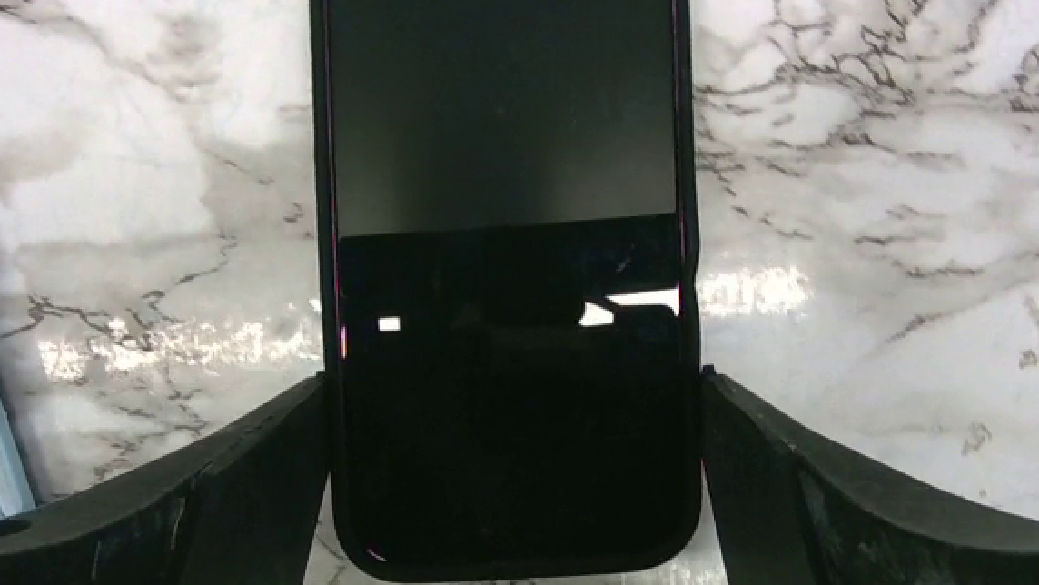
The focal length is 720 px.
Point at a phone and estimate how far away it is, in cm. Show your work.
Position in the image: (500, 2)
Edges: (318, 222), (694, 209)
Size in pixels = √((694 - 318)² + (222 - 209)²) = 376 px
Real size ≈ 7.9 cm
Distance from the camera = focal length · real size / size in pixels = 720 · 7.9 / 376 = 15.1 cm
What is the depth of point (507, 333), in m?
0.150
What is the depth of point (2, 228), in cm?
15.0
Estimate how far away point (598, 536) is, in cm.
15.2
